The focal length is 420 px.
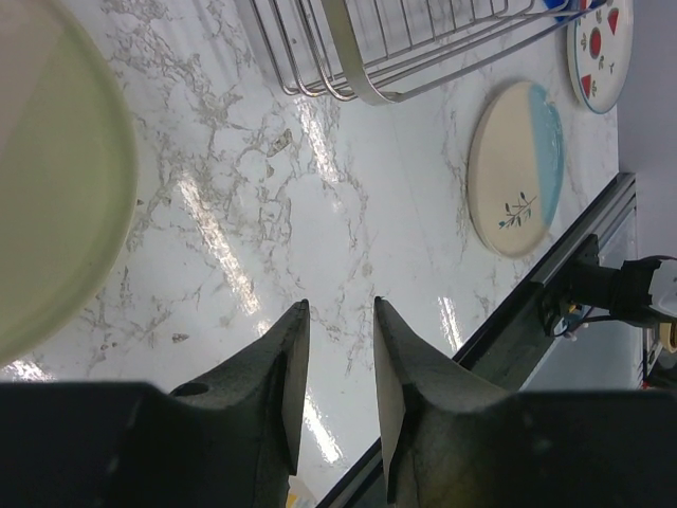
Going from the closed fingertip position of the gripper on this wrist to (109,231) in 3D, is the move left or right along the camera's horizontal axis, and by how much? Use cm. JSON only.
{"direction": "left", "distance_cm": 12.7}

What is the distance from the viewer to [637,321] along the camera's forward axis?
0.557 metres

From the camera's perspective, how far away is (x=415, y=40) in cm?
36.4

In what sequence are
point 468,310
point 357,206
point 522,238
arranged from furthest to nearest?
point 522,238, point 468,310, point 357,206

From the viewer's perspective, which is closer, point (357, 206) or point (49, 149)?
point (49, 149)

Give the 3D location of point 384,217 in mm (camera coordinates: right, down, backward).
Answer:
(36, -34, -373)

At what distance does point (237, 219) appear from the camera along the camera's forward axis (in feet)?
0.926

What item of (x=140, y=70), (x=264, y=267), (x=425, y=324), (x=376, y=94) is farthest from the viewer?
(x=425, y=324)

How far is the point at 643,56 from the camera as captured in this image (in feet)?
2.235

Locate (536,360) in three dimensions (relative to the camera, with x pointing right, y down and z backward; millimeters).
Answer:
(286, 156, -613)

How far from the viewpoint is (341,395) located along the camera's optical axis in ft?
1.219

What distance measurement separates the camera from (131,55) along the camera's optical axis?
22.7 cm

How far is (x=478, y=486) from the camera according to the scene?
0.042m

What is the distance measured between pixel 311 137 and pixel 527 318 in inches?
16.67

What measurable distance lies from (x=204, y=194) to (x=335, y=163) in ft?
0.360

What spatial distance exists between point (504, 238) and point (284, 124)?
31.8cm

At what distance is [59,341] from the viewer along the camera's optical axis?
0.226 meters

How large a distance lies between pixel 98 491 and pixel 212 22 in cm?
28.2

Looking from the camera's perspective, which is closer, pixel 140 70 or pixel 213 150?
pixel 140 70

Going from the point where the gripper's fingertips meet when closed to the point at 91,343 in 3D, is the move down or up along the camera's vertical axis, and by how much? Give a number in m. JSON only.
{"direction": "down", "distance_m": 0.032}

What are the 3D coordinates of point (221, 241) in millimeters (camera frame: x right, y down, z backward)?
(-82, -9, -278)

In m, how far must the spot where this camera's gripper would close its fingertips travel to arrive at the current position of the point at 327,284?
0.193

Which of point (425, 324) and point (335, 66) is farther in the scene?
point (425, 324)

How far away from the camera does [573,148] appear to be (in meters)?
0.602

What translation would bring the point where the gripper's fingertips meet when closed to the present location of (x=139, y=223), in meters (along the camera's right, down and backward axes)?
(-0.119, -0.037, -0.094)

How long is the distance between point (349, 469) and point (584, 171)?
0.552 m
